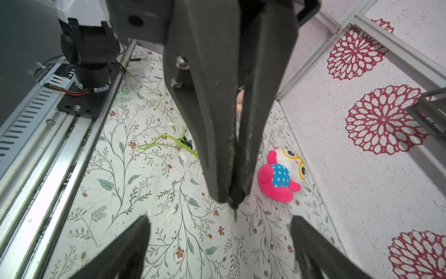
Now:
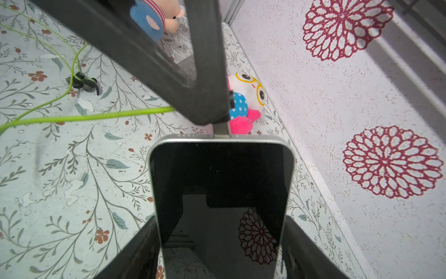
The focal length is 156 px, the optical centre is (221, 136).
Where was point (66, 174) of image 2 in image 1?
[168, 202]
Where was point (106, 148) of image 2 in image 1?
[190, 189]
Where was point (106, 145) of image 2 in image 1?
[190, 187]
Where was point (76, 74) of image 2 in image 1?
[182, 137]
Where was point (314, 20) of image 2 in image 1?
[356, 116]
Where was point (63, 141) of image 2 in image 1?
[169, 179]
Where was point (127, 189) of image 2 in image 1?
[197, 223]
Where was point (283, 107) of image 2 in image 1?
[322, 182]
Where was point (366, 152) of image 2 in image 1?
[416, 256]
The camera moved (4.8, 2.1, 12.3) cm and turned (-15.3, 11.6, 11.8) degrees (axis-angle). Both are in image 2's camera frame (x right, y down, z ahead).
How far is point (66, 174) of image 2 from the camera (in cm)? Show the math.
Same point in image 1: (168, 202)
Lens distortion: small, but non-square pixels can throw off triangulation
Depth ≈ 20.9 cm
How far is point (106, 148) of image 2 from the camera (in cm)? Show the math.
Same point in image 1: (190, 189)
Lens distortion: small
Corrected for the turn = (190, 189) rotated by (15.3, -11.6, -11.8) degrees = (166, 156)
Disparity in x = 166 − 106 = 60 px
Pixels from centre = 166 − 221 = -55 px
Depth = (focal length × move right − pixels from centre × move ahead) ÷ disparity = (156 × 4.8 − (-55) × 12.3) ÷ 60 = (748.8 − (-676.5)) ÷ 60 = 1425.3 ÷ 60 = 23.8 cm
